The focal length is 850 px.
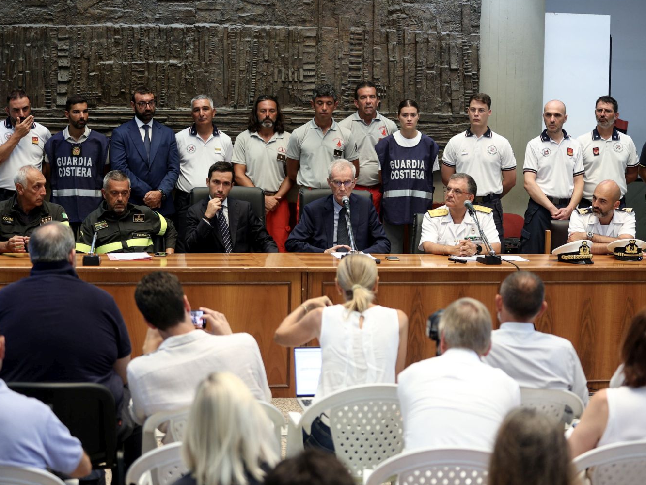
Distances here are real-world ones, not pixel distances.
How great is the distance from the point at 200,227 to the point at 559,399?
3.49 m

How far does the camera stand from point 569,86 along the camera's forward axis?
28.0 feet

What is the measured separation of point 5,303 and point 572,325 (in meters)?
3.37

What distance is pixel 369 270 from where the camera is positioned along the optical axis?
348 cm

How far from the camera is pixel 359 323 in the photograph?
3362 millimetres

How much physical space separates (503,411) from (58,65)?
21.1 ft

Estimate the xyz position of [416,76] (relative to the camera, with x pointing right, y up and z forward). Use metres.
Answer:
(0.90, 1.60, 8.16)

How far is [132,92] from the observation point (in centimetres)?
796

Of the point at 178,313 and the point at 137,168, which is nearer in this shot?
the point at 178,313

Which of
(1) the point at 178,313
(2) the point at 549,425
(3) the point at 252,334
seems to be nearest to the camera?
(2) the point at 549,425

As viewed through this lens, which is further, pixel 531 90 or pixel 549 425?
pixel 531 90

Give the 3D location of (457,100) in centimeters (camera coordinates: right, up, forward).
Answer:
(131, 137, 822)

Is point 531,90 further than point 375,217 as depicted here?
Yes

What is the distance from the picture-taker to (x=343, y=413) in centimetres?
294

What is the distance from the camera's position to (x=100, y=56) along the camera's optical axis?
7913 mm

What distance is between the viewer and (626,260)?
5498mm

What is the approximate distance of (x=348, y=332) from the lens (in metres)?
3.33

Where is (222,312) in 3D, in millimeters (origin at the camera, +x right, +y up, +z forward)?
(-596, -414, 5054)

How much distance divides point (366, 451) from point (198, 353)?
69 cm

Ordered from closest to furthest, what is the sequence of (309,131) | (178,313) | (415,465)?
(415,465)
(178,313)
(309,131)

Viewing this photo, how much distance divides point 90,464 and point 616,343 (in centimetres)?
358

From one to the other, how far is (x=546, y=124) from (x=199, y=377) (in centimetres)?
517

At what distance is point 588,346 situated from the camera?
5207 millimetres
